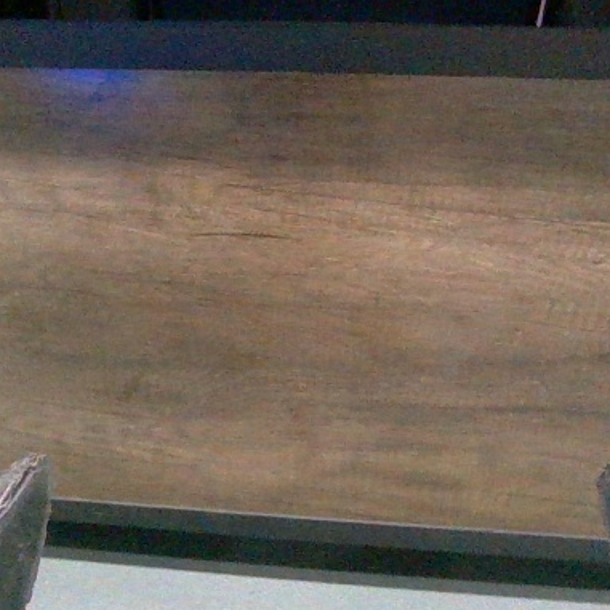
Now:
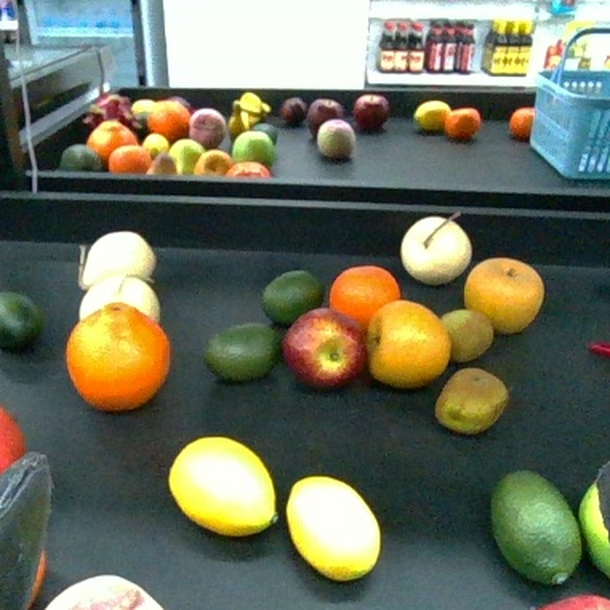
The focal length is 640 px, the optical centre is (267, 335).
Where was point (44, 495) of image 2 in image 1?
on the gripper
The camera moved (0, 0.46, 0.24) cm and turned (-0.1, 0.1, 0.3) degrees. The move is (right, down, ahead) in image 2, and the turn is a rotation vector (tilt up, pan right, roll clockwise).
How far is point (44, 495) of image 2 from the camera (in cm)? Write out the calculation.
In image 1: it moves with the camera, so can't triangulate
Depth by eye ≈ 9.9 cm
